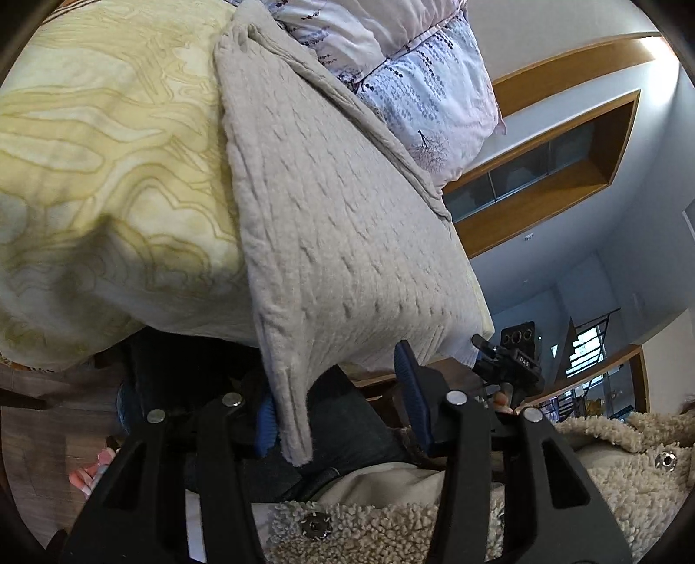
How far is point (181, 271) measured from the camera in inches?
2.48

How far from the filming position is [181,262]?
6.2 centimetres

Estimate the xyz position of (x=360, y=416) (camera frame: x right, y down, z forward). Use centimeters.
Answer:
(2.1, 19.4, 35.5)

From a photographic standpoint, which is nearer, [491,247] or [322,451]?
[322,451]

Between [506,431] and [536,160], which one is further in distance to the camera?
[536,160]

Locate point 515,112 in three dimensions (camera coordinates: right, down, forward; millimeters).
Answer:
(590, -595, 643)

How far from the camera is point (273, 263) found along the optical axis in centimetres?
7.6

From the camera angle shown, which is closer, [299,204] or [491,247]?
[299,204]

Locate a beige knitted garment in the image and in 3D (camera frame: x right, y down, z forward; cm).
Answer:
(339,225), at (-0.3, -2.5, 11.5)

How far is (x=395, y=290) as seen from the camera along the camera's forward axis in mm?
139

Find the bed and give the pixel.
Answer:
(87, 182)

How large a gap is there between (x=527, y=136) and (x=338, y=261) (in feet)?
3.749

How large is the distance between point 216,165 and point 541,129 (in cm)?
120.2

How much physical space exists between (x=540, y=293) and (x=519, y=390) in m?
4.733

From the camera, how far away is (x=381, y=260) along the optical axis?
0.451 ft

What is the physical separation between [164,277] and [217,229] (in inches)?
0.81

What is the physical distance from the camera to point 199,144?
7.1cm

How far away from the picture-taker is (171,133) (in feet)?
0.202

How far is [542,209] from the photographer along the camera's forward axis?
1.503 m

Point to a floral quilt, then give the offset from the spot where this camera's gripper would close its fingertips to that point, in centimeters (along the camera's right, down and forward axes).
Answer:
[417, 87], offset (14.6, -43.2, 29.2)
